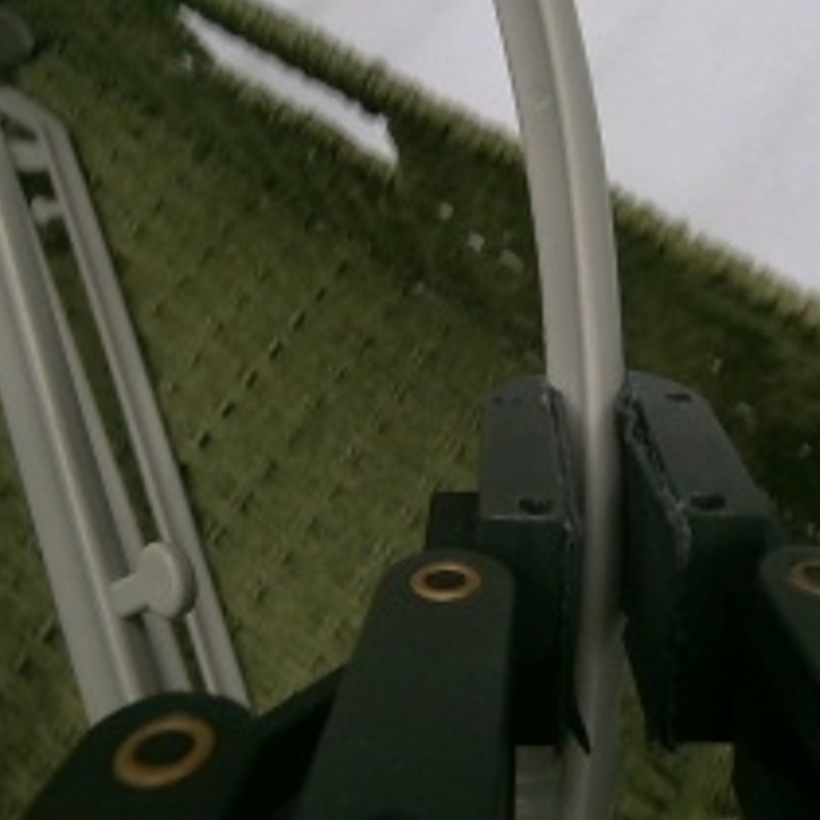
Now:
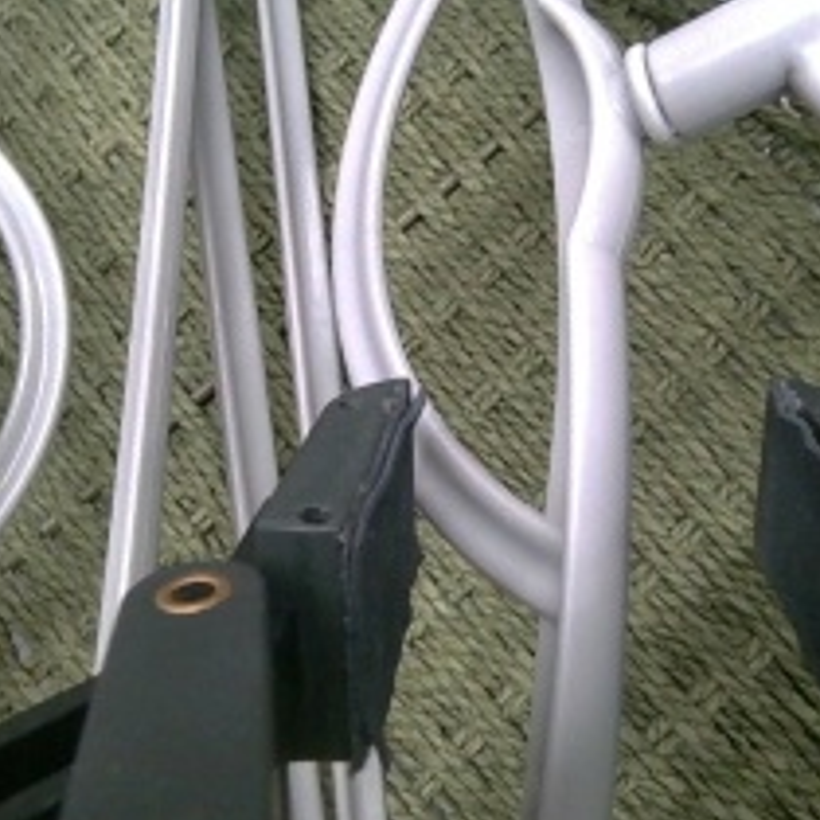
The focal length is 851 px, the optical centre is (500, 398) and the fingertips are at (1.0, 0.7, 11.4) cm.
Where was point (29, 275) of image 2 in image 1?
out of view
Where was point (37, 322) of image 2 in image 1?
out of view
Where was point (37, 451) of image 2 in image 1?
out of view
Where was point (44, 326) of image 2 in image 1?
out of view
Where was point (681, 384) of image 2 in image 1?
[434, 478]
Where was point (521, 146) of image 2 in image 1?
[293, 342]
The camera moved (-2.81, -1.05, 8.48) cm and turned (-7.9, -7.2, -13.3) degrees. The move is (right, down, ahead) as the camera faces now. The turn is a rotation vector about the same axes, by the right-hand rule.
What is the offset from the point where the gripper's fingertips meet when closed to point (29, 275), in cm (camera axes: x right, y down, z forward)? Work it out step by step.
In image 1: out of view, so can't triangulate
Estimated depth ≈ 17.8 cm
Right of the camera ≈ -10.0 cm
Down from the camera ≈ -2.6 cm
From the fingertips = (right, down, depth) - fingertips = (-10.0, -2.6, 17.8) - (1.0, 0.7, 11.4) = (-11.0, -3.3, 6.4) cm
Is that point where the fingertips would close? no
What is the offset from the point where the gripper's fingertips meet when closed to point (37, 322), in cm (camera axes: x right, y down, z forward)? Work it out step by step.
In image 1: out of view, so can't triangulate
Estimated depth ≈ 17.6 cm
Right of the camera = (x - centre x) · depth / focal length = (37 - 500) · 17.6 / 851 = -9.6 cm
Down from the camera = (y - centre y) · depth / focal length = (322 - 398) · 17.6 / 851 = -1.6 cm
From the fingertips = (right, down, depth) - fingertips = (-9.6, -1.6, 17.6) - (1.0, 0.7, 11.4) = (-10.6, -2.3, 6.2) cm
Is that point where the fingertips would close? no
